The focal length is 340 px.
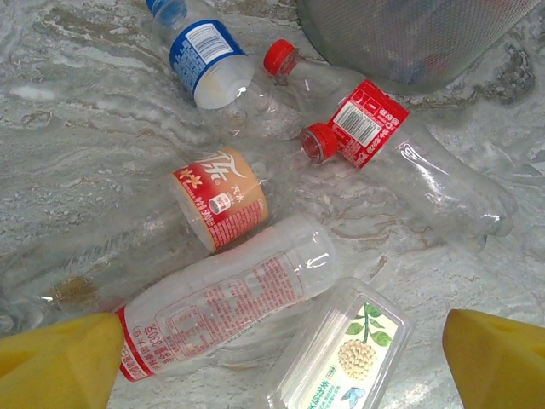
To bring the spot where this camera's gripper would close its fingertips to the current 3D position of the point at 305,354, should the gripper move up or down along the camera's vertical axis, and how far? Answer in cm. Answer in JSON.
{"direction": "down", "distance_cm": 5.4}

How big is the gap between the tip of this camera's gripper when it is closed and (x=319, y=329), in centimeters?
12.0

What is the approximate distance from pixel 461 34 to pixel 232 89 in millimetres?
192

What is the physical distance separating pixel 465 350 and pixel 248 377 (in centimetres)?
18.4

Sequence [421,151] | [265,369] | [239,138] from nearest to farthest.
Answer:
[265,369] < [421,151] < [239,138]

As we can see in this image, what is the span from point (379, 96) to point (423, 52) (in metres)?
0.072

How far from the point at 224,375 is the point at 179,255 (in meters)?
0.091

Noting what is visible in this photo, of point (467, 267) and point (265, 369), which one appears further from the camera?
point (467, 267)

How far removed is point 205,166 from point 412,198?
0.175m

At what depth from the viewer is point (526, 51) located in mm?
420

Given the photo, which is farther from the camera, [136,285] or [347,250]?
[347,250]

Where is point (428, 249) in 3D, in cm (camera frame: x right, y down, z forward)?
(13.5, 3.9, 29.5)

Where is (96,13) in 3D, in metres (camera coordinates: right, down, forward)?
(-0.172, -0.183, 0.315)

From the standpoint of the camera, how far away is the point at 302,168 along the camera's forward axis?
29.2 cm

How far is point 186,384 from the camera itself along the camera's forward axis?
224 mm

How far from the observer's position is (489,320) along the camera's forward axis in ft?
0.264

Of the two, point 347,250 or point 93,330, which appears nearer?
point 93,330

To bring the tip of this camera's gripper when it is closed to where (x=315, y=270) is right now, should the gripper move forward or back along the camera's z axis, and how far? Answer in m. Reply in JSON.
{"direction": "forward", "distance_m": 0.115}

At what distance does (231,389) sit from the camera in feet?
0.747

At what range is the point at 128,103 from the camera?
0.948ft

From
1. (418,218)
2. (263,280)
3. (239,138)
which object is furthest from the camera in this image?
(418,218)

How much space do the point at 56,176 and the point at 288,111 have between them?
201 mm

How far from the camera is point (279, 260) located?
20.5cm

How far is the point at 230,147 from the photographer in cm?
23.2

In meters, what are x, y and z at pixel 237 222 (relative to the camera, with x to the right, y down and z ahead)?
(-0.026, 0.012, 0.219)

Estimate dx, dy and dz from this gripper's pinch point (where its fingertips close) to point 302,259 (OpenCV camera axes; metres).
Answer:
(0.015, -0.001, 0.114)

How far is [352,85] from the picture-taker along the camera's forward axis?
0.873 feet
